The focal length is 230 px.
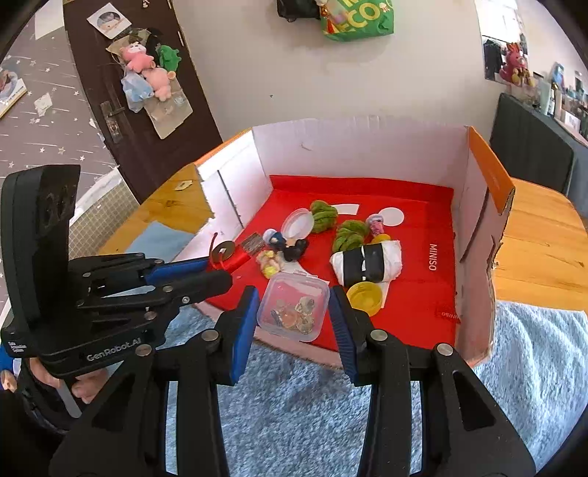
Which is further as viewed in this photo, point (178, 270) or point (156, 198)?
point (156, 198)

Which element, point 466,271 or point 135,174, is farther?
point 135,174

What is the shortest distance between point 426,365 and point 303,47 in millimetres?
1342

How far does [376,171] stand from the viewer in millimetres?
258

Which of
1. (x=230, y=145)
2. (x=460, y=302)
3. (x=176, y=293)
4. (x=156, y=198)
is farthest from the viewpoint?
(x=156, y=198)

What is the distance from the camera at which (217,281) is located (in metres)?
0.149

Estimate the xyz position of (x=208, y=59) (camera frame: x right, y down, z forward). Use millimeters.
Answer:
(-563, -1174, 1106)

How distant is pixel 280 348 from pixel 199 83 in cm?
175.5

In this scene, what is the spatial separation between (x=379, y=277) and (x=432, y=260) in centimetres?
6.4

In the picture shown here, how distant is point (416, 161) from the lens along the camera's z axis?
22.3 cm

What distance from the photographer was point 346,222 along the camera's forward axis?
0.734ft

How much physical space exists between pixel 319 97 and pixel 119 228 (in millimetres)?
1161

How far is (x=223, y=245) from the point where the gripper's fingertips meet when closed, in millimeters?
77

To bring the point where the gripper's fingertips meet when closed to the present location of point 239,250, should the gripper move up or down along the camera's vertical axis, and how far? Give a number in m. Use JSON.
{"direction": "up", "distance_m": 0.024}

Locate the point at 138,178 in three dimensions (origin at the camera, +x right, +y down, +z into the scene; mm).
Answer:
(-882, -319, 1056)

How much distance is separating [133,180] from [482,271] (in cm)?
141.7

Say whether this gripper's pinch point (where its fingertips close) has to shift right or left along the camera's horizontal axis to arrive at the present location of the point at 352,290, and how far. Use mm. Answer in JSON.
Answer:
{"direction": "right", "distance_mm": 50}

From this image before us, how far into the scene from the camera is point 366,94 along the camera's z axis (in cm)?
98.6

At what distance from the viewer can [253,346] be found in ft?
0.593

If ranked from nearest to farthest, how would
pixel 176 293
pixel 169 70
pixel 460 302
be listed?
pixel 176 293, pixel 460 302, pixel 169 70

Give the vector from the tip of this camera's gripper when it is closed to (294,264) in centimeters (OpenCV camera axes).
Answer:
(0.1, -0.5, 10.4)

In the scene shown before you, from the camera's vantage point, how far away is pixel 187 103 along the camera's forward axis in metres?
1.224

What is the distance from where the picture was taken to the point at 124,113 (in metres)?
0.864

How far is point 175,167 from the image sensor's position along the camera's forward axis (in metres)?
1.298

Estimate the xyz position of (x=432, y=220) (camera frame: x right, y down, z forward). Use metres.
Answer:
(0.162, -0.016, 0.227)

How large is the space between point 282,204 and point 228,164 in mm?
96

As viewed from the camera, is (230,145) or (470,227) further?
(230,145)
